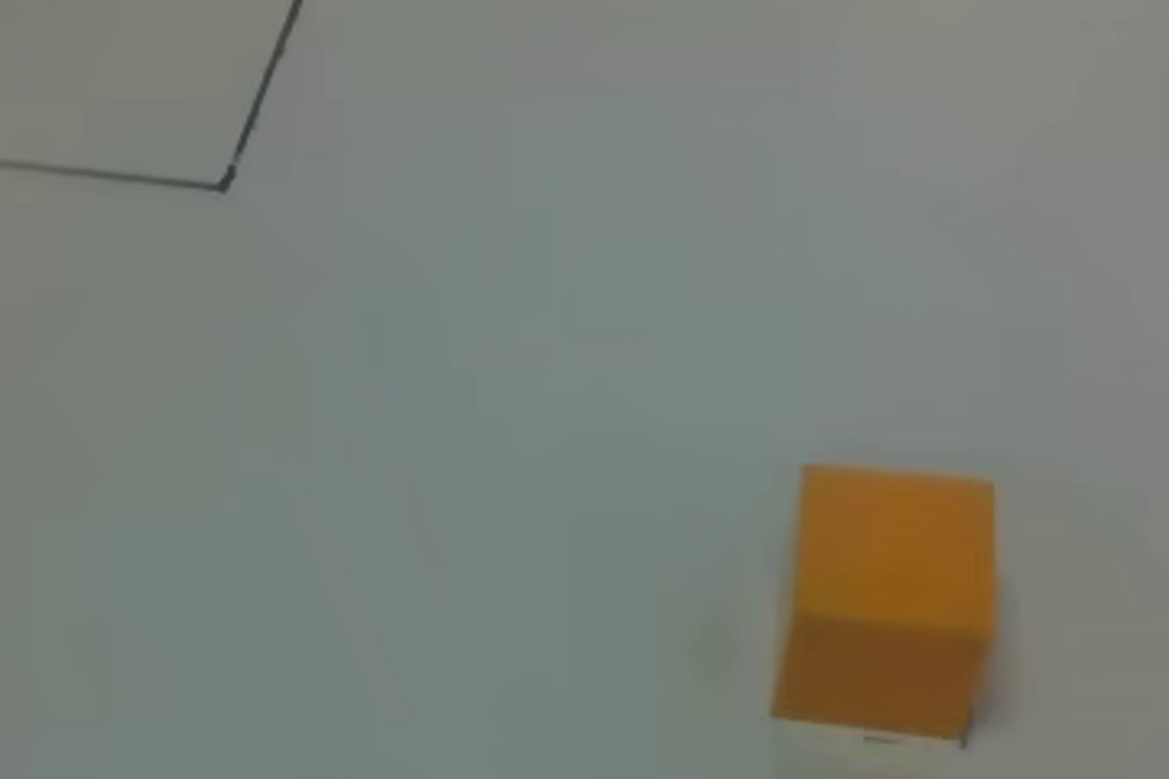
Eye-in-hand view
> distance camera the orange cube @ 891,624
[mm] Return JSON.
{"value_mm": 393}
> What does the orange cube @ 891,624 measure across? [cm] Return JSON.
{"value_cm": 3.9}
